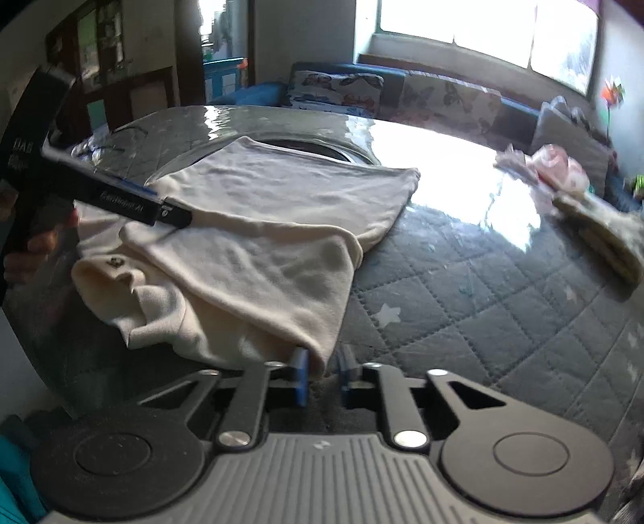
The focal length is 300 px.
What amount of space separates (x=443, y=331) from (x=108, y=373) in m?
0.232

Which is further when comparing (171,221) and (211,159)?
(211,159)

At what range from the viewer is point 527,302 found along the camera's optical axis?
0.217 metres

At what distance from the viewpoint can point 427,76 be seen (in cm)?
141.5

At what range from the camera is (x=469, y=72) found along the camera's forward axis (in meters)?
1.783

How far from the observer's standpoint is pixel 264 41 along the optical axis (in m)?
1.685

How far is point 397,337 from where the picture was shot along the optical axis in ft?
0.626

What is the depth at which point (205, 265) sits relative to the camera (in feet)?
0.711

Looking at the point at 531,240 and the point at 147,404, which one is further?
the point at 531,240

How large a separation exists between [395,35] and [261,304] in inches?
106.68

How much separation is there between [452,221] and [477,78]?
238.5cm

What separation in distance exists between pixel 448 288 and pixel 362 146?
1.042ft

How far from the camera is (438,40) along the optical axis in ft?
5.887

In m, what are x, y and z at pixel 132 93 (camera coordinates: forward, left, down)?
(2.169, 1.964, -1.922)

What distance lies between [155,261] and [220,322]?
85 mm

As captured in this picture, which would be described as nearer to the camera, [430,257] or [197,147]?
[430,257]

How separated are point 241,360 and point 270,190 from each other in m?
0.220

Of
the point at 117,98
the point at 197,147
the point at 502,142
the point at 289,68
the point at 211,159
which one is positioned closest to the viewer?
the point at 211,159

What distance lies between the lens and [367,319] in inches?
7.90

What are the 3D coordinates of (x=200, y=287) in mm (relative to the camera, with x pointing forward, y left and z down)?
(192, 83, 5)

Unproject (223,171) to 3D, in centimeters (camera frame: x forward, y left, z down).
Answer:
(36.4, 13.1, -14.4)

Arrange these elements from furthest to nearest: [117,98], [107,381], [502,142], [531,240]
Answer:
[117,98] > [502,142] > [531,240] > [107,381]

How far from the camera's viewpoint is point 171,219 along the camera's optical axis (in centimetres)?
22.8
